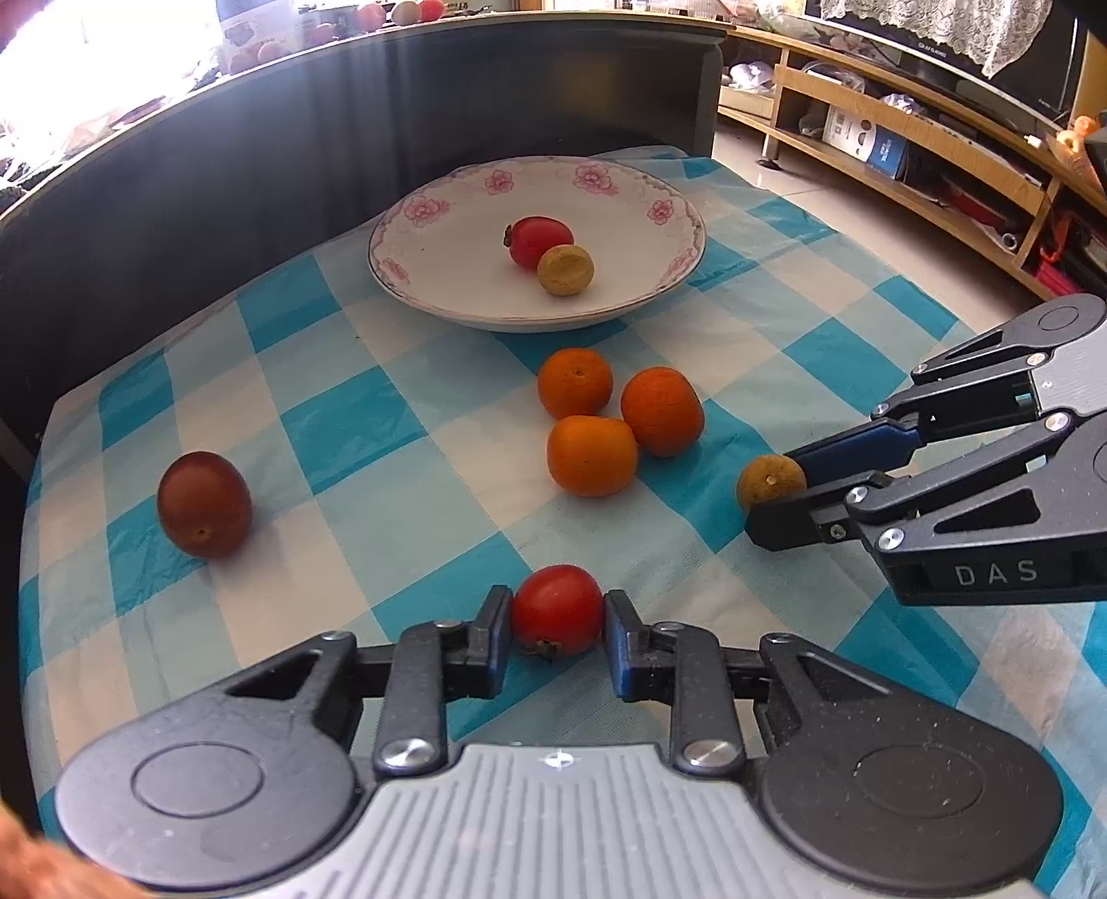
**If the image were rotated 90 degrees clockwise, would the dark brown fruit located at column 205, row 510 be below or above the red tomato located at column 559, row 604?**
above

**For an arm entering from the right edge of the camera's view, which of the red tomato located at column 559, row 604 or the dark brown fruit located at column 205, row 510 is first in line?**
the red tomato

